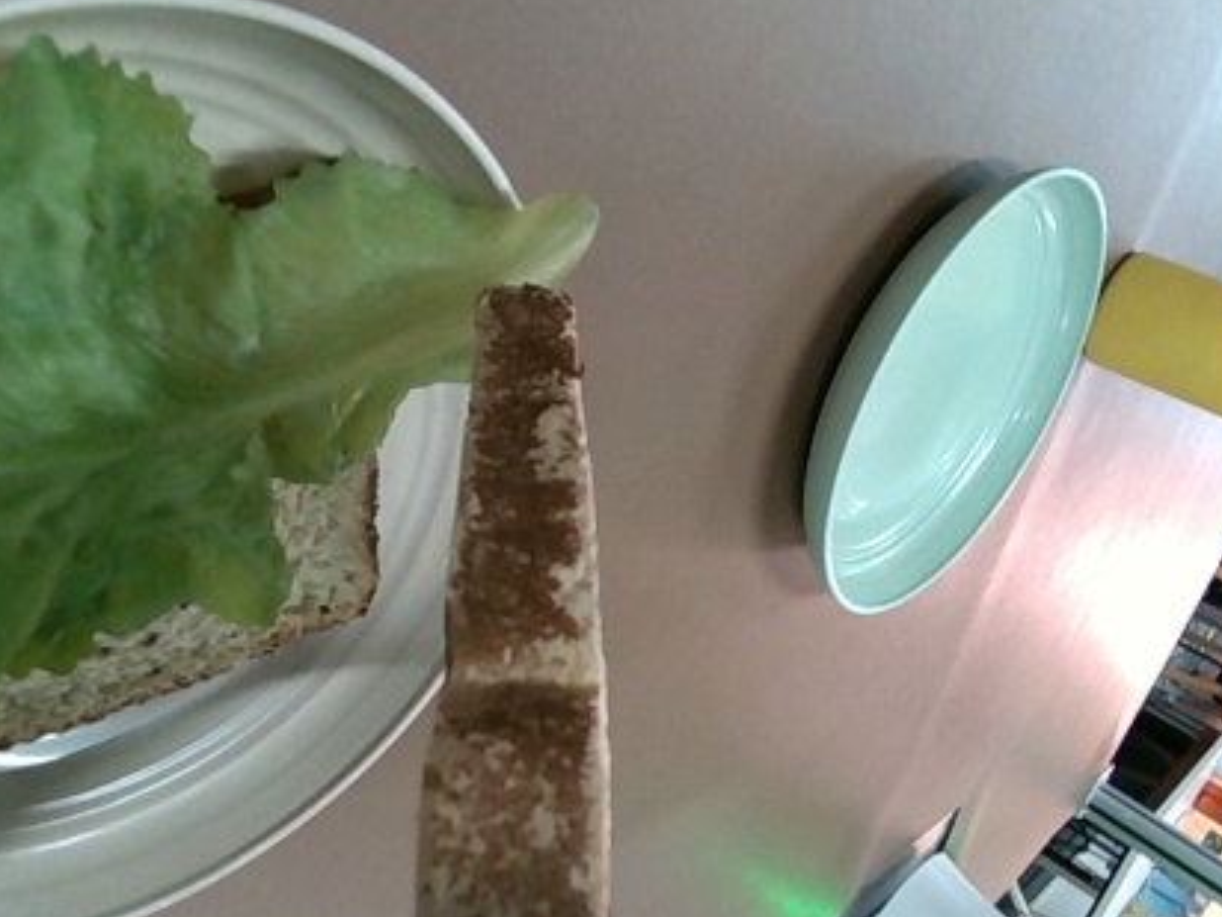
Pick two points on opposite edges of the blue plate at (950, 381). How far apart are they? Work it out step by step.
True span ≈ 18.7 cm
Edge pixels: (836, 594), (1064, 171)
Span in pixels = √((1064 − 836)² + (594 − 171)²) = 481 px
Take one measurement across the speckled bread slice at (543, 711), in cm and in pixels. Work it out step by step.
True span ≈ 1.8 cm
Edge pixels: (440, 708), (603, 713)
Span in pixels = √((603 − 440)² + (713 − 708)²) = 163 px
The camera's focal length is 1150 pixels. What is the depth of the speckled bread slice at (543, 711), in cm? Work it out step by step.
Distance from the camera = focal length × true span ÷ span in pixels = 1150 × 1.8 ÷ 163 = 12.7 cm
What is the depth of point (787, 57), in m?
0.33
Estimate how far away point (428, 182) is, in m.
0.23
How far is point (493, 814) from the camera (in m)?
0.12
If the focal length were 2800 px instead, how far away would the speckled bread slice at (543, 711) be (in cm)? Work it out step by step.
Distance from the camera = focal length × true span ÷ span in pixels = 2800 × 1.8 ÷ 163 = 30.9 cm
